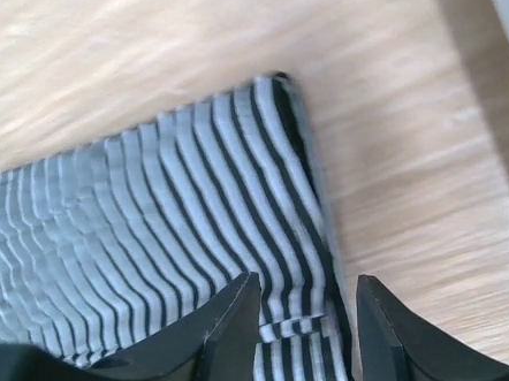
* **lateral correction for the striped cloth seen at x=77, y=251:** 12 centimetres to the left
* **fingertip plane to the striped cloth seen at x=77, y=251:** 6 centimetres
